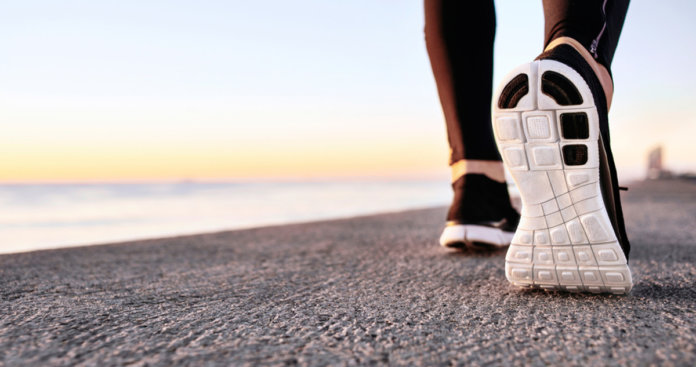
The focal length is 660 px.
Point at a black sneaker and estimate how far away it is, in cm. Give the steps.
Location: (561, 177)
Edges: (543, 53), (579, 289)
Span in the image = sqrt((579 - 543)^2 + (289 - 53)^2) = 239 px
Physical span: about 23.0 cm
Distance = focal length * physical span / span in the image = 660 * 23.0 / 239 = 63.5 cm
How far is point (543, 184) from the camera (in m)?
0.653
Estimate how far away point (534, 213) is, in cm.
66.2
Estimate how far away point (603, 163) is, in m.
0.650
